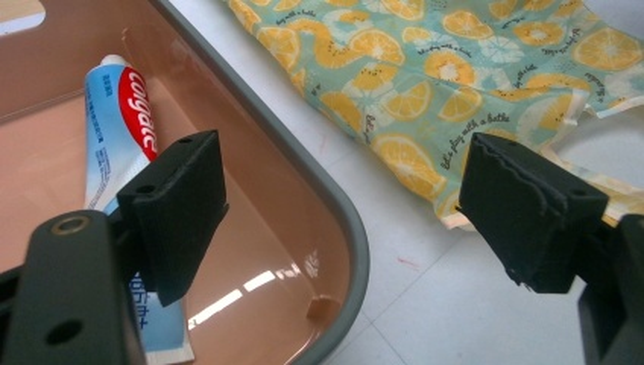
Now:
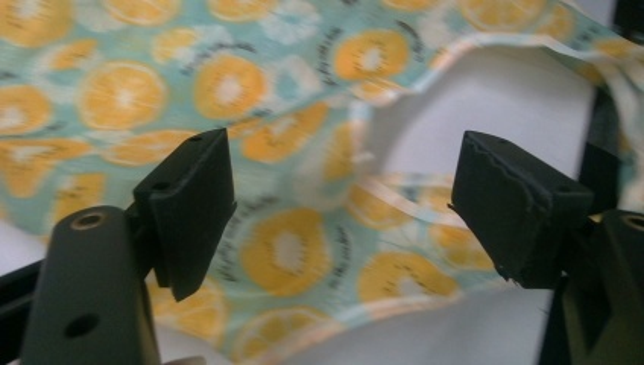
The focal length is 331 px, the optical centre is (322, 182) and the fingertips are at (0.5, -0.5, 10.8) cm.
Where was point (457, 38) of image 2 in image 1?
[639, 95]
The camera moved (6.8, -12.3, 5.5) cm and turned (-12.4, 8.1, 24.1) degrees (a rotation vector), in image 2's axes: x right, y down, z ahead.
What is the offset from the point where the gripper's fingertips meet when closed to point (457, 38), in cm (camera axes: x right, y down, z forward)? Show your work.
Match in image 1: (639, 95)
Lens distortion: small
Corrected for the turn = (639, 95) rotated by (12.4, -8.1, -24.1) degrees = (516, -89)
Shift in y = -89 - 38 = -127 px
Pixels from centre = -89 - 182 = -271 px
Depth = (focal length · move down - pixels from centre · move ahead) / shift = (331 · (-12.3) - (-271) · 5.5) / (-127) = (-4071.3 - (-1490.5)) / (-127) = -2580.8 / (-127) = 20.3 cm
Right of the camera = (x - centre x) · depth / focal length = (457 - 322) · 20.3 / 331 = 8.3 cm
Down from the camera = (y - centre y) · depth / focal length = (38 - 182) · 20.3 / 331 = -8.8 cm
Offset = (right, down, depth) - fingertips = (8.3, -8.8, 20.3) - (0.5, -0.5, 10.8) = (7.8, -8.3, 9.5) cm
Between the fingers? no
